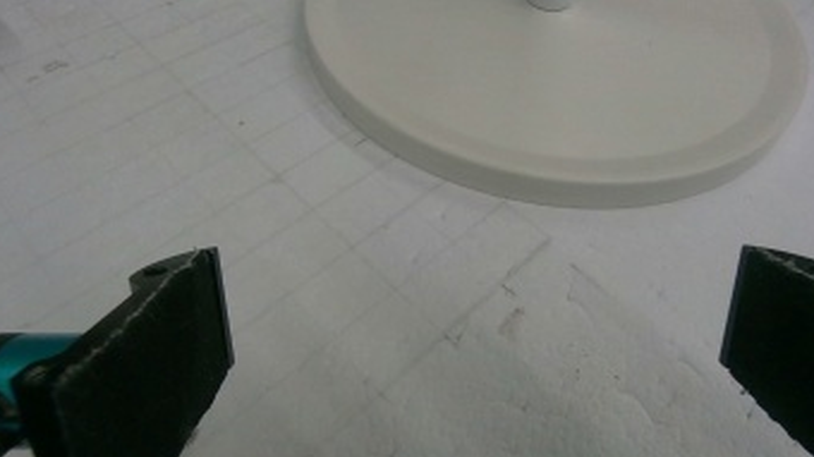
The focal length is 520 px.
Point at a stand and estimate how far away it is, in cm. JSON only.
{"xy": [559, 77], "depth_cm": 19.1}
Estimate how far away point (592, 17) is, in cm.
21.4
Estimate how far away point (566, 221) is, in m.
0.166
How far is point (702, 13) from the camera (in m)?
0.219
